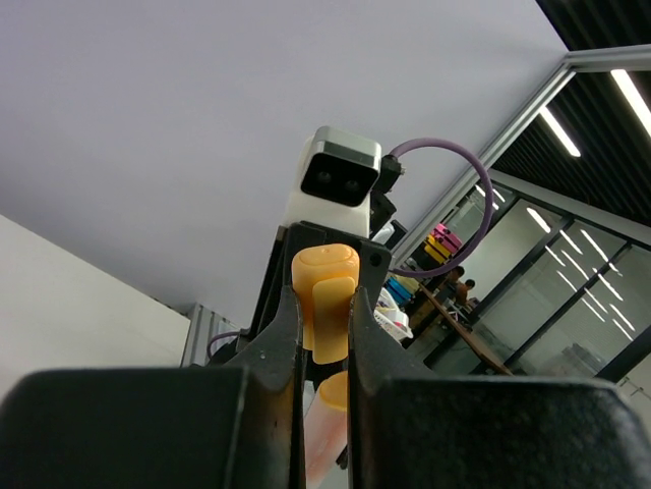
Which of point (x=518, y=166) and point (x=480, y=14) is at the greater distance from the camera?
Options: point (x=480, y=14) | point (x=518, y=166)
Answer: point (x=518, y=166)
What's the camera's distance to point (x=349, y=60)?
Options: 1420 millimeters | 4988 millimeters | 758 millimeters | 2661 millimeters
Answer: 758 millimeters
Can you tell how far point (x=566, y=109) is from the camera?
Options: 15555 millimeters | 7399 millimeters | 3519 millimeters | 32702 millimeters
Answer: 3519 millimeters
i need the depth for point (x=450, y=72)
Options: 805 millimeters | 498 millimeters | 308 millimeters | 1302 millimeters
Answer: 805 millimeters
Checking: how far is point (x=203, y=269) from my camera right now?
Options: 462 millimeters | 863 millimeters
Answer: 863 millimeters
